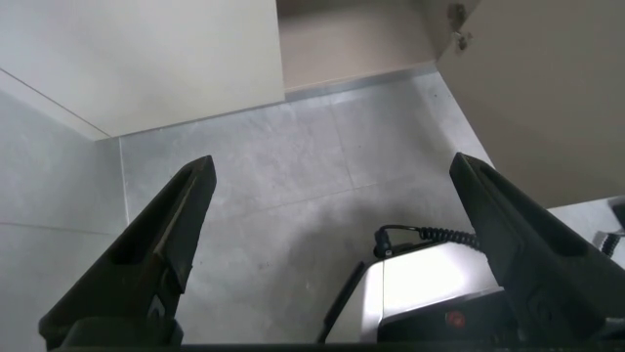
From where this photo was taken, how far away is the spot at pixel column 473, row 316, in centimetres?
54.2
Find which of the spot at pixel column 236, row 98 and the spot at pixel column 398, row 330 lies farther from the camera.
spot at pixel column 236, row 98
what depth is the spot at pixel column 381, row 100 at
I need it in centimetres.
90.2
